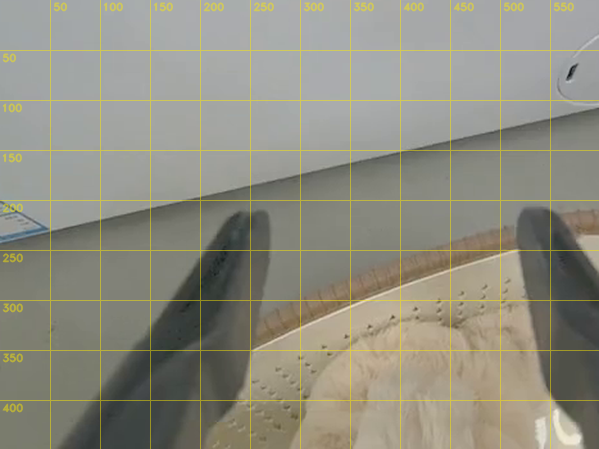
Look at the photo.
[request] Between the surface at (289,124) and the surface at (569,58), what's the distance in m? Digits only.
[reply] 0.179
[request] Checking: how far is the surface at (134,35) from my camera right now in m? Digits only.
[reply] 0.303
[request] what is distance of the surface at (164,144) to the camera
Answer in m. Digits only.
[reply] 0.397
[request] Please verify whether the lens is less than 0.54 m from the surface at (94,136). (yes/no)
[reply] Yes
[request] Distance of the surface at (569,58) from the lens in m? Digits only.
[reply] 0.366
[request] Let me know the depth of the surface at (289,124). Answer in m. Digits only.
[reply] 0.393
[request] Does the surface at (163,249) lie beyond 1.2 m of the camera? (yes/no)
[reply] No
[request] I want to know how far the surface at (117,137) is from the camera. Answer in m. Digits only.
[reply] 0.384
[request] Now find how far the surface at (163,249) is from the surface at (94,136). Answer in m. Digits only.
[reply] 0.134
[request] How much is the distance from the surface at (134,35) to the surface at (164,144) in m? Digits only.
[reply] 0.102
